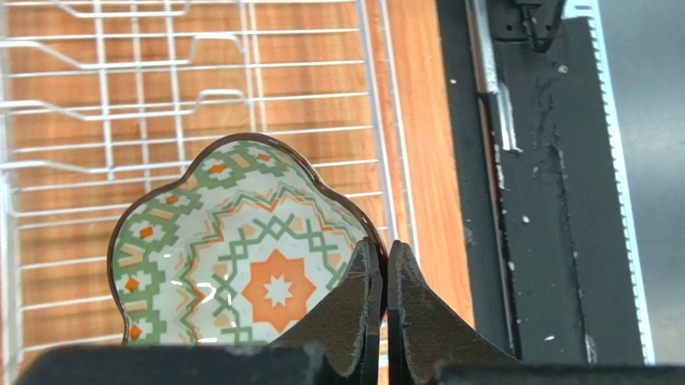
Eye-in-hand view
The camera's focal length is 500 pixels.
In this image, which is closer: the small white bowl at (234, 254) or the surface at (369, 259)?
surface at (369, 259)
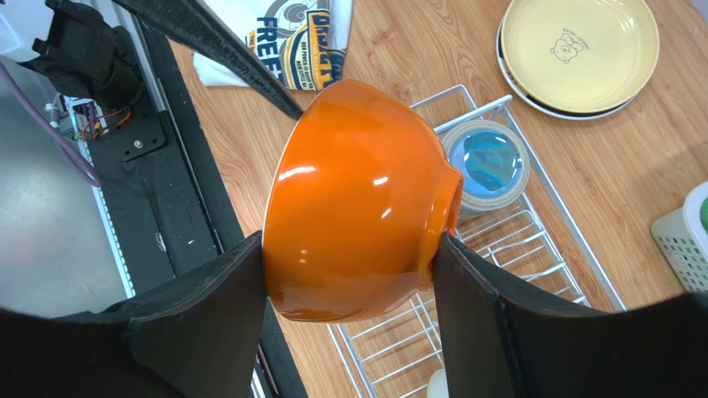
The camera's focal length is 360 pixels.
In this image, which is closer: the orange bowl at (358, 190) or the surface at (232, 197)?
orange bowl at (358, 190)
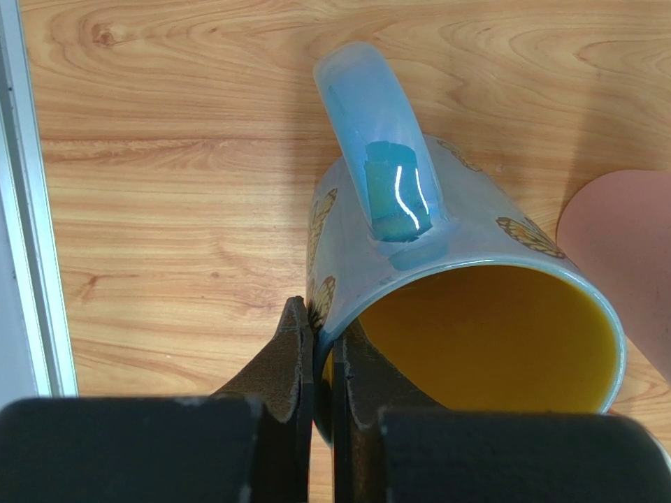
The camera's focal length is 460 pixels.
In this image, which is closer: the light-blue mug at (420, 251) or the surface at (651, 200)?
light-blue mug at (420, 251)
